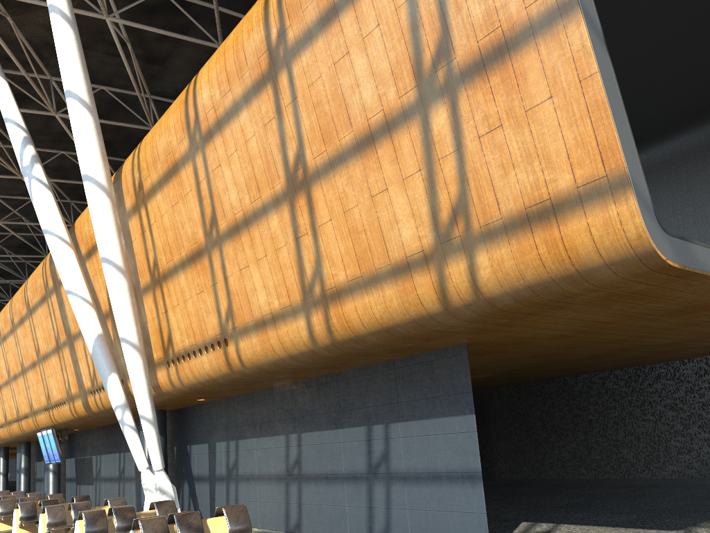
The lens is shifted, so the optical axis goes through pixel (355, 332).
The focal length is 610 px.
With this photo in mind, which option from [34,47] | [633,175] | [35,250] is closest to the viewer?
[633,175]

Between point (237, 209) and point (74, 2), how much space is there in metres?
16.4

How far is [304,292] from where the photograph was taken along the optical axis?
8.98 meters

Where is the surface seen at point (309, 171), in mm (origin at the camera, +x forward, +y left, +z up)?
(8339, 620, 2206)

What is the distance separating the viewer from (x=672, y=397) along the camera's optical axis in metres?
17.0

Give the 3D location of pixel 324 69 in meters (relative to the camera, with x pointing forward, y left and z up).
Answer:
(7.72, 0.38, 3.32)

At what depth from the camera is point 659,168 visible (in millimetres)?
15992

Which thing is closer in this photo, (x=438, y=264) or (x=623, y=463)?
(x=438, y=264)

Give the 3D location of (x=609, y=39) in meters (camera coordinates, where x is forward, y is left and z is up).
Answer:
(11.04, -4.60, 5.30)

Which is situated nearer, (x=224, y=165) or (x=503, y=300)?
(x=503, y=300)

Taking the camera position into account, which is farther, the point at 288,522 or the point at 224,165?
the point at 288,522

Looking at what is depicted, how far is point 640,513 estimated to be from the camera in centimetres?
1129

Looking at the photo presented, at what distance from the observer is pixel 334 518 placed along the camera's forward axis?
1140 centimetres

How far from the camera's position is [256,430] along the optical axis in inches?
544

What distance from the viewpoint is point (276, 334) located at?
384 inches

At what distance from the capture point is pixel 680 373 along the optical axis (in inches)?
662

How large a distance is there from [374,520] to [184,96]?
805cm

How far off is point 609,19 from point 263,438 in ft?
34.3

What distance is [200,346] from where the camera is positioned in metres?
11.8

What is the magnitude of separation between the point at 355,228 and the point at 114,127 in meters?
26.3

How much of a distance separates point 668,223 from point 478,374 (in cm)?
658

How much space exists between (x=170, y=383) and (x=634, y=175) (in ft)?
34.6

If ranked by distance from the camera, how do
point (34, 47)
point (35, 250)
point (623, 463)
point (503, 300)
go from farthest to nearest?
1. point (35, 250)
2. point (34, 47)
3. point (623, 463)
4. point (503, 300)
